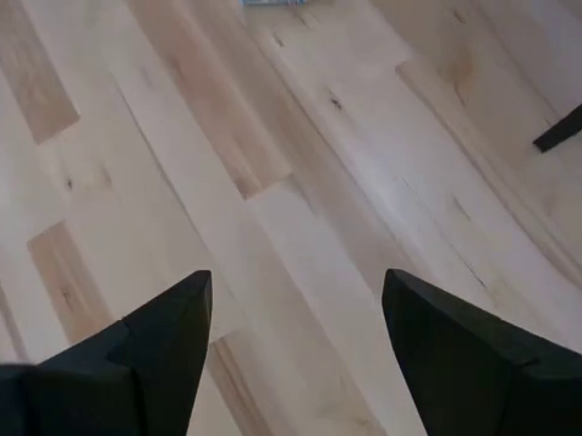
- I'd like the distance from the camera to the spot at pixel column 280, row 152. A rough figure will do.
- Roughly 317 mm
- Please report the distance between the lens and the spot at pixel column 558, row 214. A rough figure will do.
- Roughly 288 mm
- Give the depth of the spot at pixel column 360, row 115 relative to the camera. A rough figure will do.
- Roughly 317 mm
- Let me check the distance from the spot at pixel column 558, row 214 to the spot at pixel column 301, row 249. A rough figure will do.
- Roughly 181 mm
